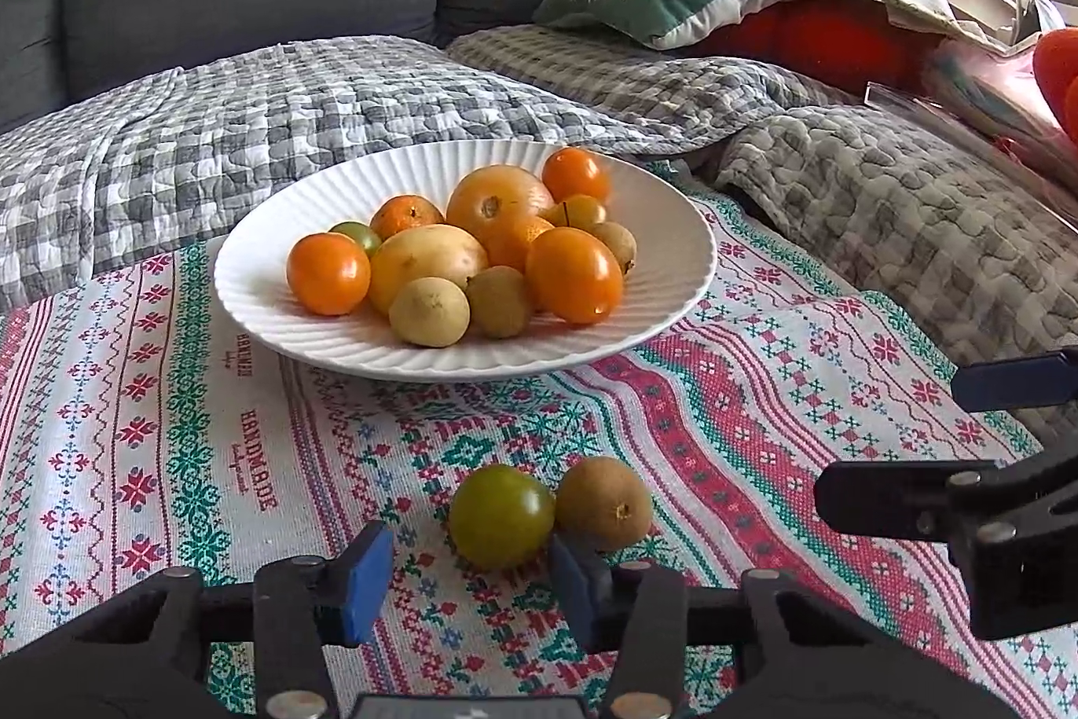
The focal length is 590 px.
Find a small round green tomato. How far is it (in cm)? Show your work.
Position in the image: (503, 511)
Edge pixels: (474, 566), (524, 472)
Size in the image = sqrt((524 - 474)**2 + (566 - 472)**2) = 106 px
Real size ~ 2.9 cm
Depth = focal length * real size / size in the image = 590 * 2.9 / 106 = 16.1 cm
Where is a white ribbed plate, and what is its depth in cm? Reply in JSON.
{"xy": [673, 273], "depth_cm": 21.4}
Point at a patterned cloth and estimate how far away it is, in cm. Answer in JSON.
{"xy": [110, 433], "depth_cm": 20.4}
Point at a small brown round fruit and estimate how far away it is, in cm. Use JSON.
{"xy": [603, 500], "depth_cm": 15.9}
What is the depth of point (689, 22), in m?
0.401
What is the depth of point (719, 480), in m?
0.184
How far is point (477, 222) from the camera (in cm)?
25.0
